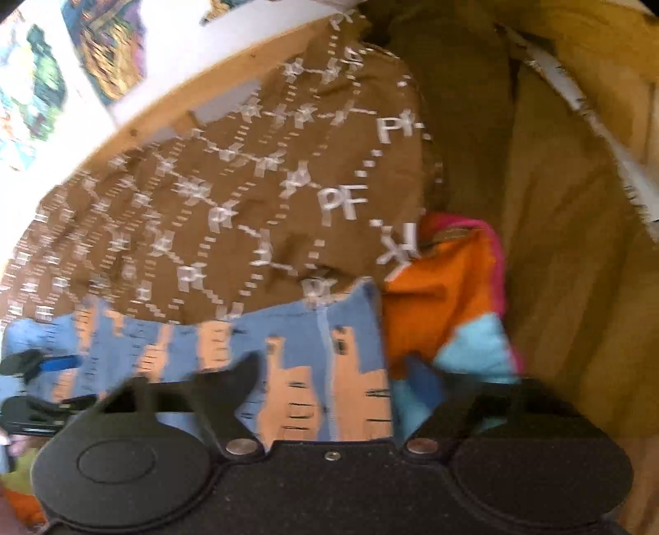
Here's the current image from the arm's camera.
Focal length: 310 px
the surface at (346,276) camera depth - 19 cm
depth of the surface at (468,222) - 13 cm
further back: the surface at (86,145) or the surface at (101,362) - the surface at (86,145)
